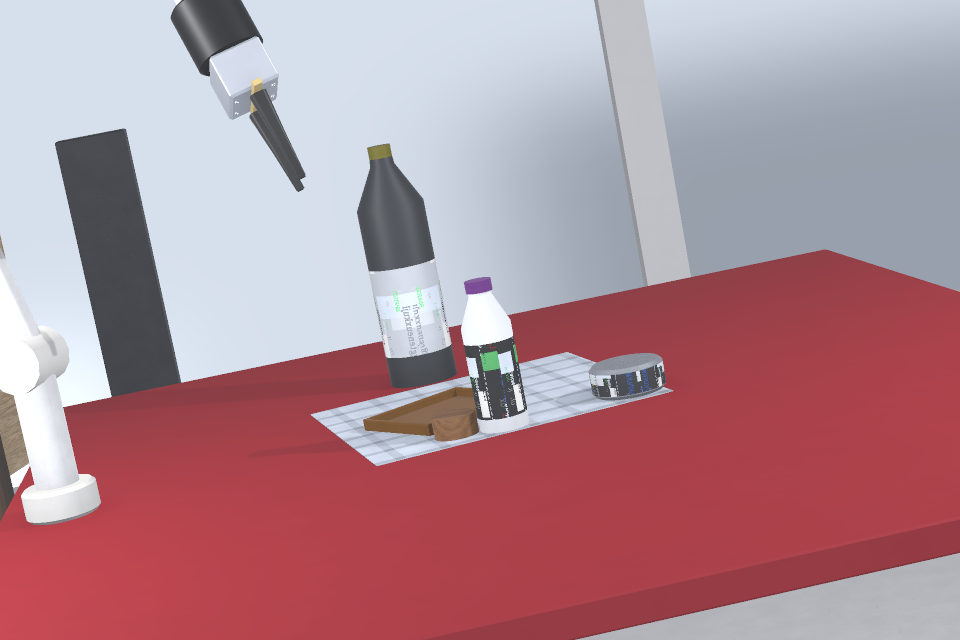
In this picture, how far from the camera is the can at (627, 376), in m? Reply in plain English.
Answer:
Roughly 2.06 meters.
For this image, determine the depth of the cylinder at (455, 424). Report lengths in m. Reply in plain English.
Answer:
It's roughly 2.02 meters from the lens.
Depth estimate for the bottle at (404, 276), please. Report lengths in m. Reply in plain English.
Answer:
Somewhere near 2.35 meters.
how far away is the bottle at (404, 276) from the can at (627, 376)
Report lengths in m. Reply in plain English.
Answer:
I'd say 0.41 meters.
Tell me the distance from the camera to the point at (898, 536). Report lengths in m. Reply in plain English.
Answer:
The point at (898, 536) sits about 1.43 meters away.
